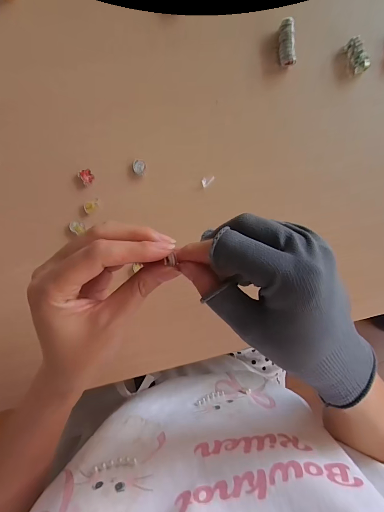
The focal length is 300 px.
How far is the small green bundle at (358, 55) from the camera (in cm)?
32.6
